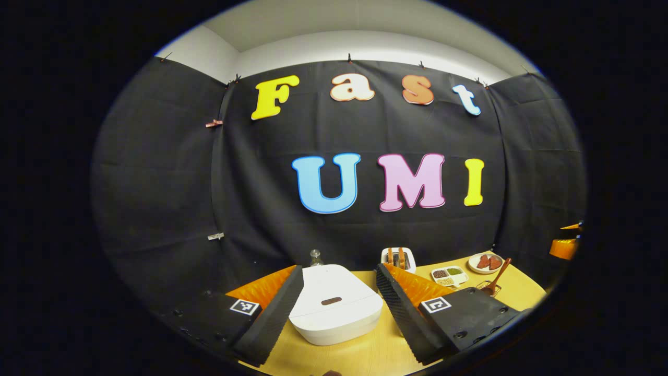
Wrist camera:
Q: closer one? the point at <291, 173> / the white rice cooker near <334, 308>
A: Should be the white rice cooker near <334, 308>.
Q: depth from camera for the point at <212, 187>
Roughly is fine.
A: It's roughly 0.76 m from the lens.
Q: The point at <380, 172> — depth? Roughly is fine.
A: The camera is 0.74 m from the point at <380, 172>.
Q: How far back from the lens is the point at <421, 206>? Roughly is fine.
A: Close to 0.73 m.
